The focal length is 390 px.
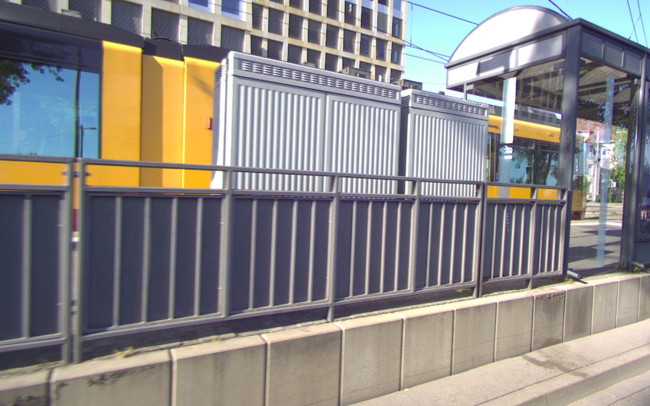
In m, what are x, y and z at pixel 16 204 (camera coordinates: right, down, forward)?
(-1.38, 0.01, 1.80)

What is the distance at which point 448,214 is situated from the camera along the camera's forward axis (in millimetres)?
3073

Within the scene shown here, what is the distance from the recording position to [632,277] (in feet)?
14.3

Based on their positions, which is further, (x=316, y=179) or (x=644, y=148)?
(x=644, y=148)

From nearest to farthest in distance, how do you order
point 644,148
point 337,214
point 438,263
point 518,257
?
point 337,214
point 438,263
point 518,257
point 644,148

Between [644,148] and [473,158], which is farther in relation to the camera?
[644,148]

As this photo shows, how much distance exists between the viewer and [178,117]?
6.44 m

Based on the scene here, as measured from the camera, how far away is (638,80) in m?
4.52

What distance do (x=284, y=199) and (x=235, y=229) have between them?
353mm

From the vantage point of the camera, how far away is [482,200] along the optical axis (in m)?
3.24

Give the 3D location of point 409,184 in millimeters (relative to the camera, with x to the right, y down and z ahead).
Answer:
(720, -155, 3251)

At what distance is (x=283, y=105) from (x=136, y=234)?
1.23 m

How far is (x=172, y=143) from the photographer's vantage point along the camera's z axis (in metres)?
6.44

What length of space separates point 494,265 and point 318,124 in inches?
77.2

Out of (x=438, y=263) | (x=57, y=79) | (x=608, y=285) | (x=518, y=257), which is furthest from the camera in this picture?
(x=57, y=79)

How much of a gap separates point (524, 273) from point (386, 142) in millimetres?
1840

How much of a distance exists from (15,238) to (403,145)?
2550mm

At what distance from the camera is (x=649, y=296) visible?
458cm

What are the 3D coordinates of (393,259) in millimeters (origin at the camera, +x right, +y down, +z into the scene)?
(506, 400, 2826)

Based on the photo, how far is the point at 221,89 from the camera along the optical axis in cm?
246

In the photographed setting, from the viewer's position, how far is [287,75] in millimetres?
2666

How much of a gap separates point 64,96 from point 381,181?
24.5 feet

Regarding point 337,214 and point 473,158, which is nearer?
point 337,214
